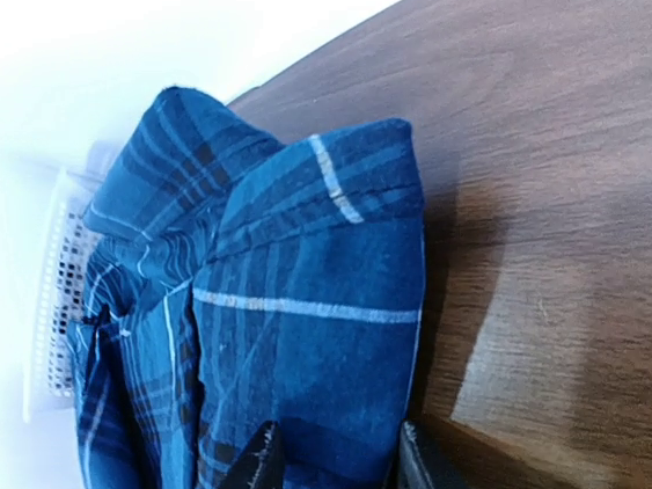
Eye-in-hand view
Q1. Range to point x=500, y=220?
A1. Approx. 3.6 inches.

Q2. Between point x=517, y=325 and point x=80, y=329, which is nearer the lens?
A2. Point x=517, y=325.

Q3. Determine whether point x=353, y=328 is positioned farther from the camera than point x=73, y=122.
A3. No.

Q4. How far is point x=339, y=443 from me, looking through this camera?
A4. Approx. 3.4 inches.

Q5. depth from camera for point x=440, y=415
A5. Approx. 3.6 inches.

